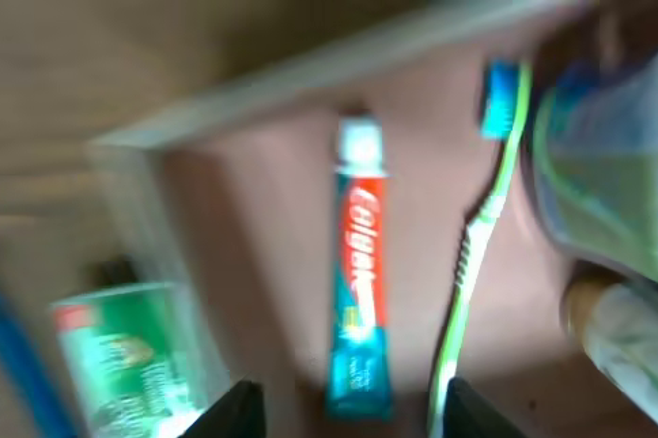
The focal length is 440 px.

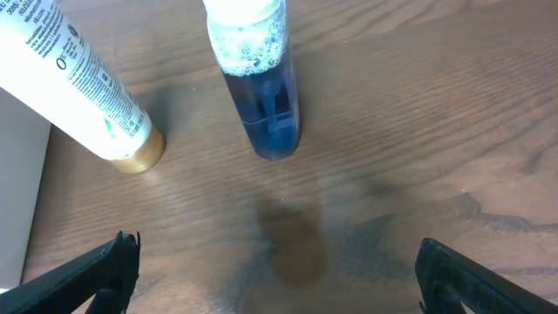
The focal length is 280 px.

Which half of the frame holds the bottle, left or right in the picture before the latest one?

Right

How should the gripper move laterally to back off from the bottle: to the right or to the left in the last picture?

Right

